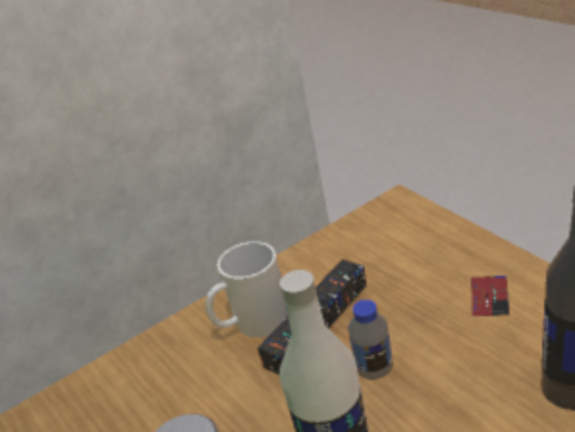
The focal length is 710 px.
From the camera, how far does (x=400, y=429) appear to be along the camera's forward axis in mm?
842

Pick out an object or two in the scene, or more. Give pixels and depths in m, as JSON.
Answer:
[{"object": "mug", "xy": [249, 294], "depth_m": 0.977}]

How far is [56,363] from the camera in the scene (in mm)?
1361

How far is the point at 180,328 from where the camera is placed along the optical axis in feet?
3.52

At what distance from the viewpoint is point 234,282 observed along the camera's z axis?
3.183 ft

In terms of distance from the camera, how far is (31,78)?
114.7 cm

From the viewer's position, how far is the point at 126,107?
1.25 meters

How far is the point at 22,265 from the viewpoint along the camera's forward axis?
125.2 centimetres

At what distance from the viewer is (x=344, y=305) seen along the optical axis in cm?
102.8
